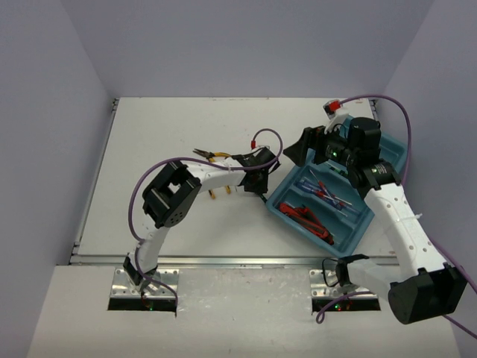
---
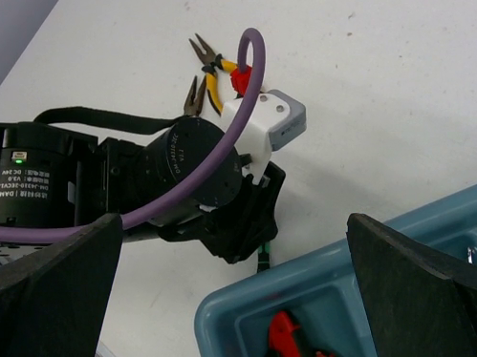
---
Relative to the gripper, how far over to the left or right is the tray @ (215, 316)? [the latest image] left 1.7 cm
